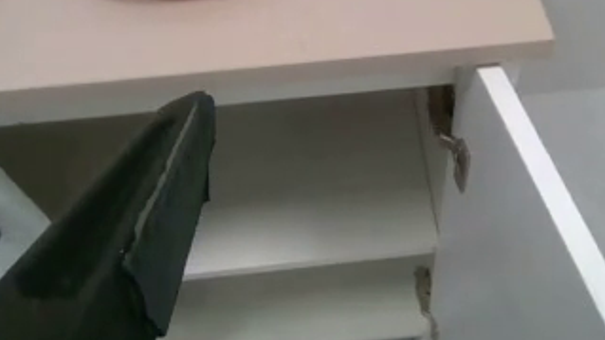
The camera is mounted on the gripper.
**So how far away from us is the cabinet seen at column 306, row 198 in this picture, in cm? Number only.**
76.4

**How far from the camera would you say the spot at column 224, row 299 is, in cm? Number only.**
100.0

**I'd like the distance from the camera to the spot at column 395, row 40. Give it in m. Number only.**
0.397

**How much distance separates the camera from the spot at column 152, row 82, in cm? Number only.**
40.2

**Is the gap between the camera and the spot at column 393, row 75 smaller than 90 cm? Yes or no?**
Yes

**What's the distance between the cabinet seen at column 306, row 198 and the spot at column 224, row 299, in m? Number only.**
0.311

